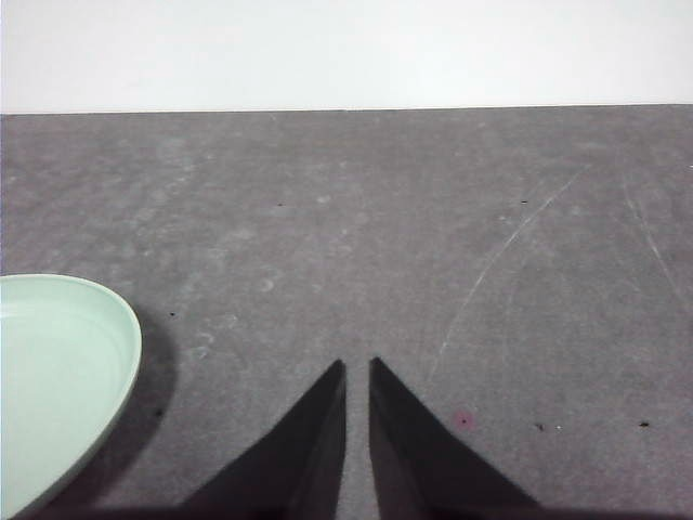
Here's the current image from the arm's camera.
> distance gripper fingertips→the green plate at (60, 374) in centimetres?
24.0 centimetres
